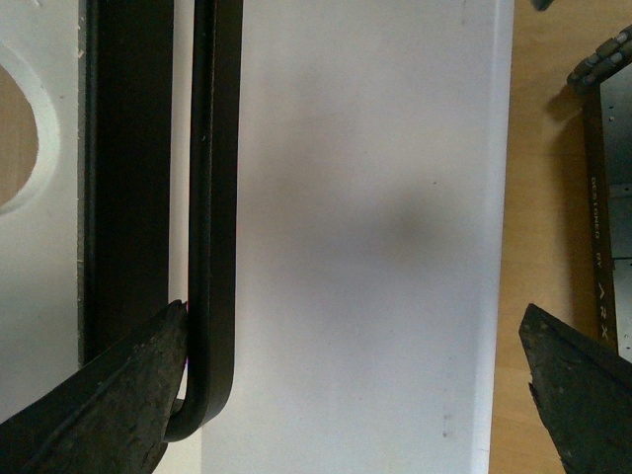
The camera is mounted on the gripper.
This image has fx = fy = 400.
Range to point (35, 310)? ~3.7 inches
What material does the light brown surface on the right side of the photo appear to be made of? It appears to be made of wood.
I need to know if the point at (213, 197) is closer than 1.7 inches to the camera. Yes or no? no
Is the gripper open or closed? The gripper is open.
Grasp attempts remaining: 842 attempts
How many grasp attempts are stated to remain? 842 attempts
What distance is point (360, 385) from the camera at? ~9.1 inches
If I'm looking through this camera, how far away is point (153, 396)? ~3.2 inches
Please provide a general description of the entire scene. A smooth, pale panel fills the centre of the view, with a long black bar running along its left side and a pale surface with a round opening farther left. Two dark gripper fingers enter from the lower corners. On the right, a metallic piece of equipment with lettering along its dark edge rests on a light brown surface.
